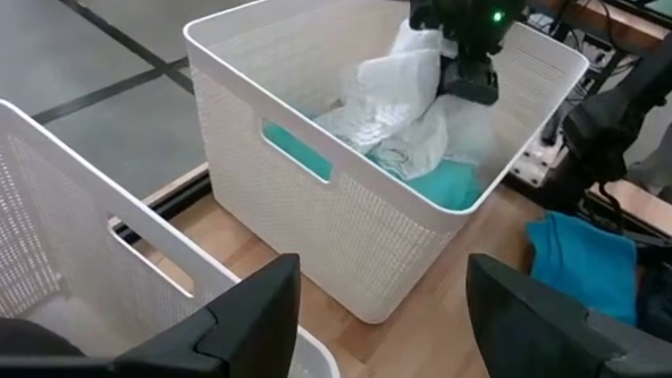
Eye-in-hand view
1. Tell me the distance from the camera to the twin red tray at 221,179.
I can't answer that: there isn't a twin red tray in the photo.
2. What distance is there between the spot at pixel 27,309 and the spot at pixel 359,331?
~318 millimetres.
3. Work out how far the cloth at 406,78 is from the camera's viewpoint.
~443 millimetres.
4. How much distance separates the camera from the spot at pixel 106,91?
~2082 millimetres.
